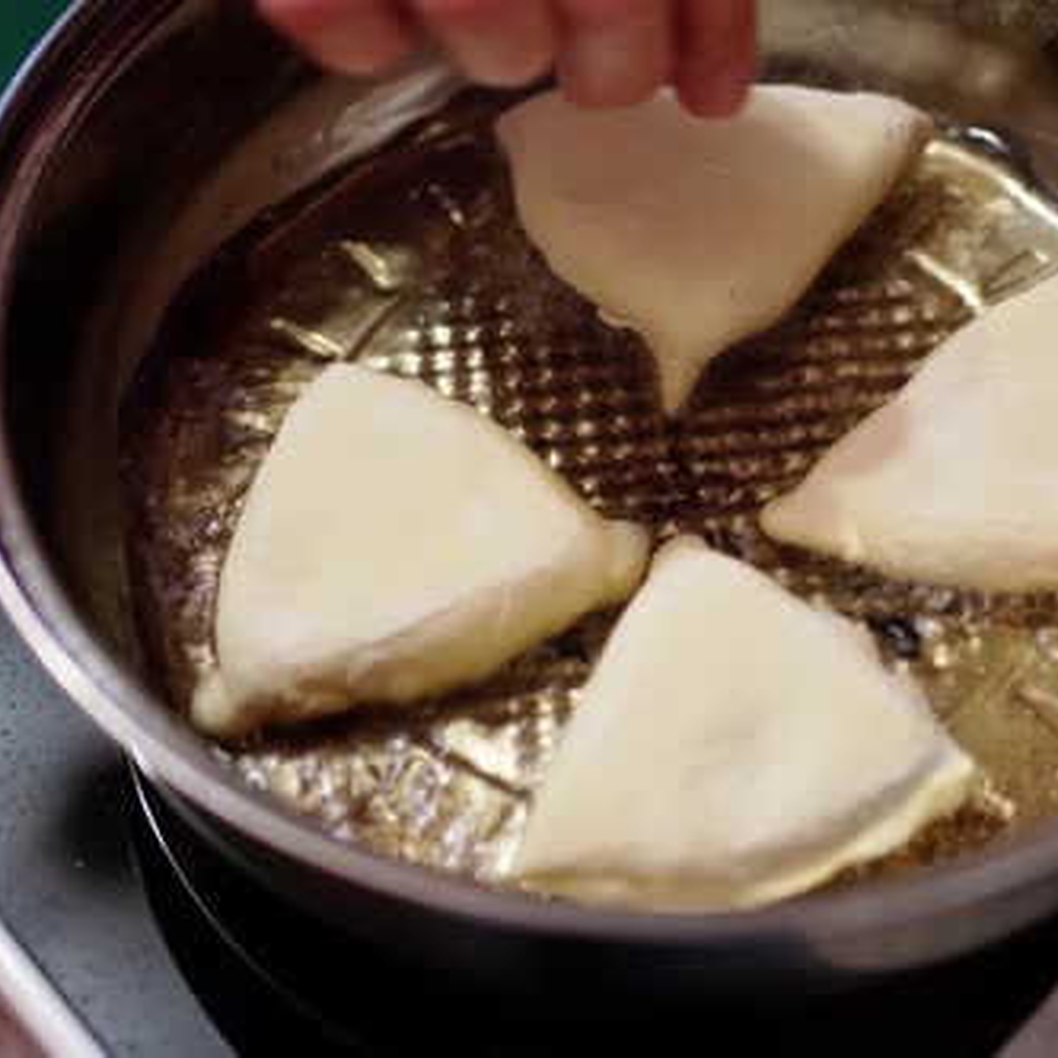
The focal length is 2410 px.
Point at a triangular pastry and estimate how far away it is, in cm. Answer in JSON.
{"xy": [734, 750], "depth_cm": 43.1}
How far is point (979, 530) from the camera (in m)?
0.466
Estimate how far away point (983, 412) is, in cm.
48.2
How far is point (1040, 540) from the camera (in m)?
0.464
